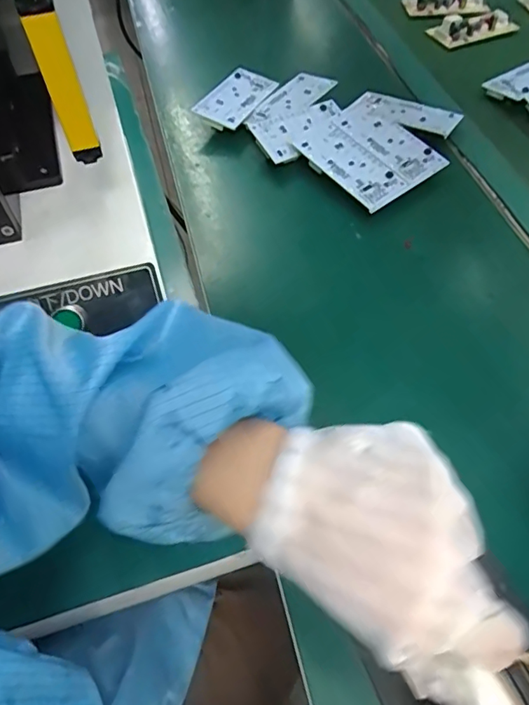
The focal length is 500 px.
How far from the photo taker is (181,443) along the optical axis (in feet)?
0.656

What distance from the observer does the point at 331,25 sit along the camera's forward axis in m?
1.124

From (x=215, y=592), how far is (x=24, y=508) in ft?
0.987

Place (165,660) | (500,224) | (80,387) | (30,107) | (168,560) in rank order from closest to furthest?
1. (80,387)
2. (168,560)
3. (165,660)
4. (500,224)
5. (30,107)

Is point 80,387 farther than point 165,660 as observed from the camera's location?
No

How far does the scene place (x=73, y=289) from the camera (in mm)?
425

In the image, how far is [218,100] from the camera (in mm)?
573

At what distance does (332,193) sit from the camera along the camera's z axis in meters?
0.506

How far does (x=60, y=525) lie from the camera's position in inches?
11.78

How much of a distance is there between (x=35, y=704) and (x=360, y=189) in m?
0.459

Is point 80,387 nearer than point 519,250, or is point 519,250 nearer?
point 80,387

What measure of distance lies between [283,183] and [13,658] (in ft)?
1.511

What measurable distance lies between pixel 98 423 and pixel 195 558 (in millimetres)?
186

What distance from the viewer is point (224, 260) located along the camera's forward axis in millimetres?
490

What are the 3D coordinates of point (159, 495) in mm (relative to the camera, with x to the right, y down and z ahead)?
(-44, 60, 209)

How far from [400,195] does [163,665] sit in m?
0.471

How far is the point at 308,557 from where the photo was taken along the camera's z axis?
193 mm

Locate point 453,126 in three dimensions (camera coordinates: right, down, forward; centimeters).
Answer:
(20.4, -24.4, 54.0)

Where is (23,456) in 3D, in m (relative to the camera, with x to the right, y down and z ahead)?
(-0.130, 0.056, 0.270)

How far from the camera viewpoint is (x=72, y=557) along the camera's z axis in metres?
0.362

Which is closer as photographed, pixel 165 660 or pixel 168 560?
pixel 168 560

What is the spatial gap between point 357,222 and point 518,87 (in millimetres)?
290

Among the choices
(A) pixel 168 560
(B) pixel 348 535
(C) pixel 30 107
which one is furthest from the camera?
(C) pixel 30 107
